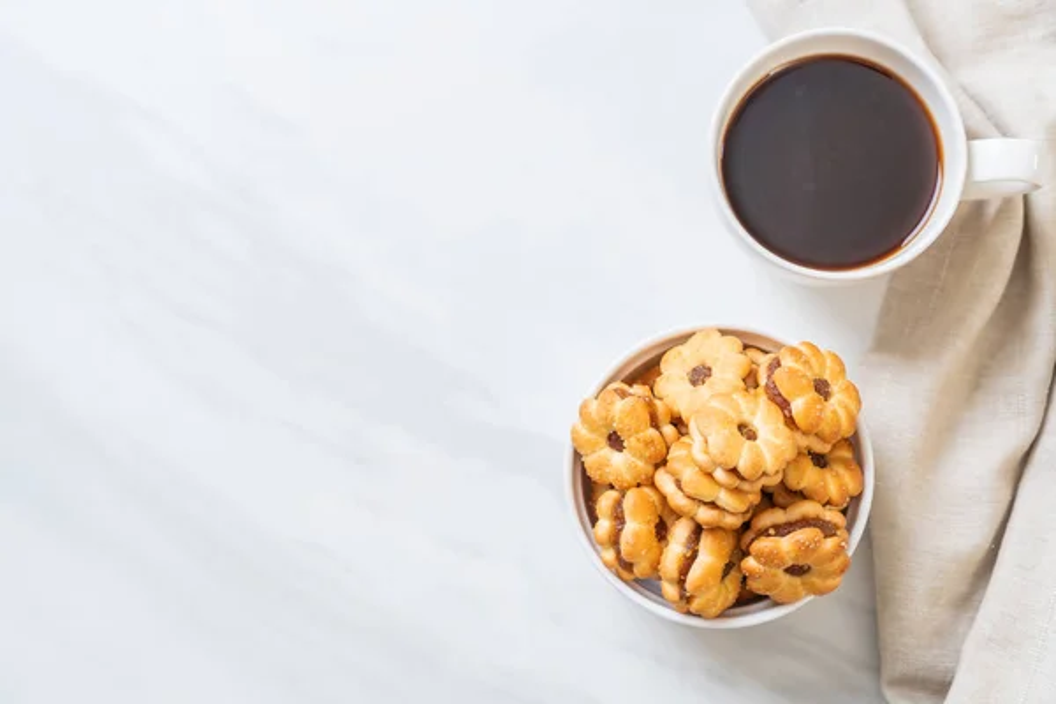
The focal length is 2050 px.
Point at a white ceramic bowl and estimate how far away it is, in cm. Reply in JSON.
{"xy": [650, 586], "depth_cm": 75.4}
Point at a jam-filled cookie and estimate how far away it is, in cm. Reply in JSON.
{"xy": [699, 484], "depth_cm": 69.2}
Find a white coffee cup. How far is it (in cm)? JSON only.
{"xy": [958, 152], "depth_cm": 74.6}
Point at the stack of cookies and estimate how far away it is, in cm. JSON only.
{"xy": [724, 474], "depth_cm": 68.7}
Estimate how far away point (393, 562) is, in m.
0.820
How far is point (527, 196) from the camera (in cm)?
82.0
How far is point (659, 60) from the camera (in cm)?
81.7
